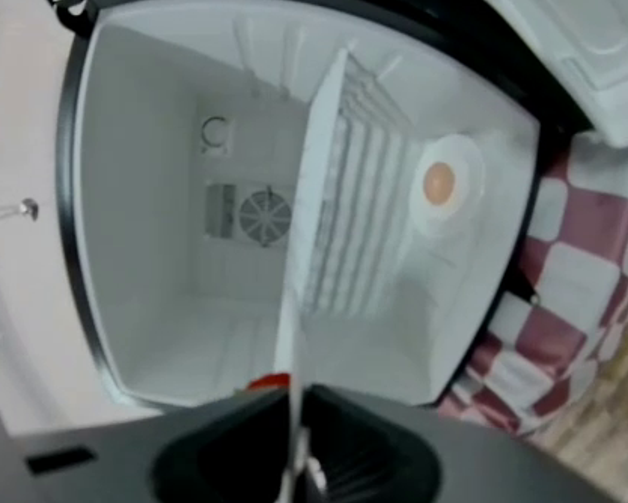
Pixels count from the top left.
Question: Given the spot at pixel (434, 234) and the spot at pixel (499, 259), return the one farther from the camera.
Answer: spot at pixel (434, 234)

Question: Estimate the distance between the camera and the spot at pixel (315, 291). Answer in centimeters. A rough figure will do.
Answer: 41

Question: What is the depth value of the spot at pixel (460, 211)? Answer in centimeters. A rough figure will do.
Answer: 27

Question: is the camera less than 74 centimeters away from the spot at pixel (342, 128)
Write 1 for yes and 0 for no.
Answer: 1

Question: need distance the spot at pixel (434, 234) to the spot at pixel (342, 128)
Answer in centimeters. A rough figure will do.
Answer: 21

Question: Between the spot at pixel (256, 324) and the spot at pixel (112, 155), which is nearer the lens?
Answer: spot at pixel (112, 155)

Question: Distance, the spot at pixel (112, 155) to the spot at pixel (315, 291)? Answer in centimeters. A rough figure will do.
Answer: 35

